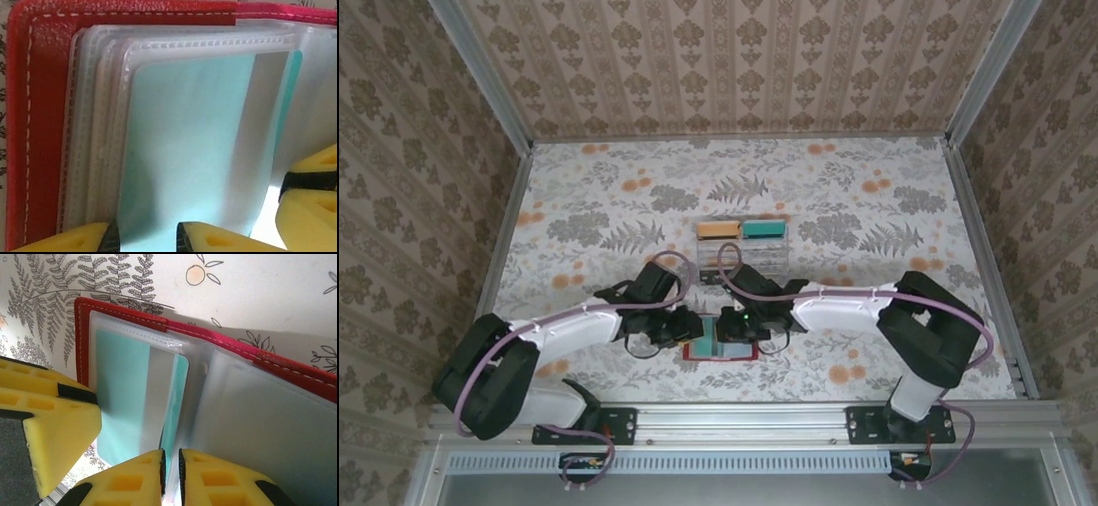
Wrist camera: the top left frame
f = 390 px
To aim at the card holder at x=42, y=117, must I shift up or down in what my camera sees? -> up
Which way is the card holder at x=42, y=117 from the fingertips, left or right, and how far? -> 2.1 centimeters to the left
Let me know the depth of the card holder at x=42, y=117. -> 7.6 centimeters
